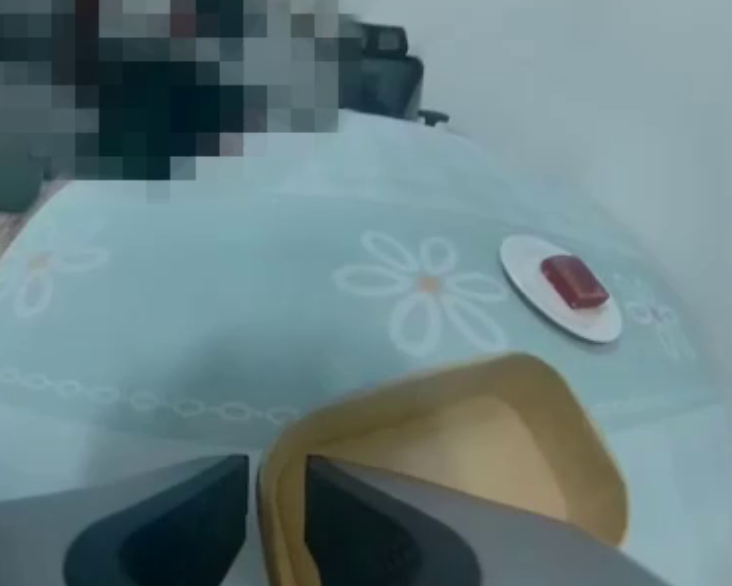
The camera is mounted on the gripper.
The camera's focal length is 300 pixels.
Query: Find the distance between the surface at <351, 208> and the camera.
Result: 34.9 cm
Query: camera to the surface at <313, 389> distance pls
Result: 17.8 cm
Query: Which is the more faraway one, the surface at <123, 264> or the surface at <329, 198>?
Result: the surface at <329, 198>
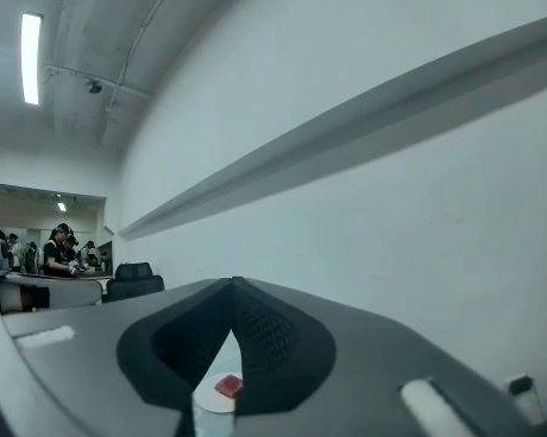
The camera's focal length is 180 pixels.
Query: Find the distance between the surface at <112, 69> and the camera.
Result: 106.0 cm
Query: camera to the surface at <164, 94> distance pls
Result: 134.0 cm
Query: Which is the more faraway one, the surface at <373, 141> or the surface at <250, 36>?
Result: the surface at <250, 36>
